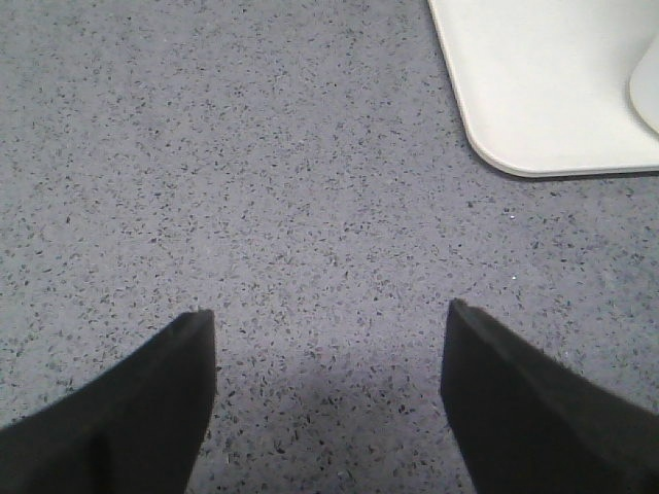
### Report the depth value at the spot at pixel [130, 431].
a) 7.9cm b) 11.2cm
a

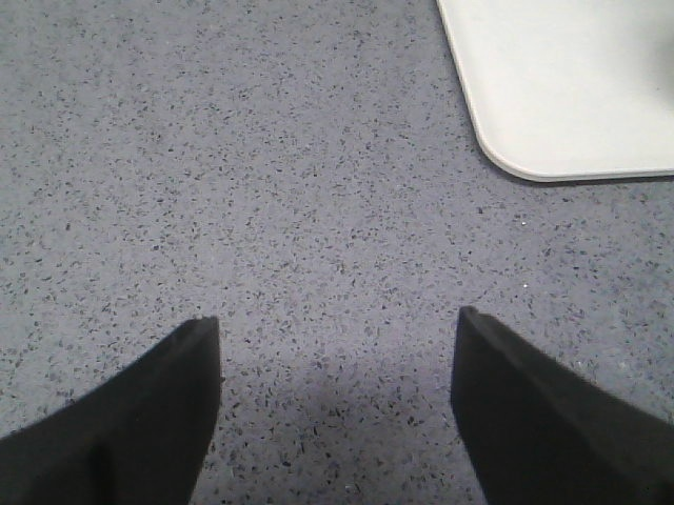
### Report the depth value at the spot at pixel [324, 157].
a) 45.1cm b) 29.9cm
b

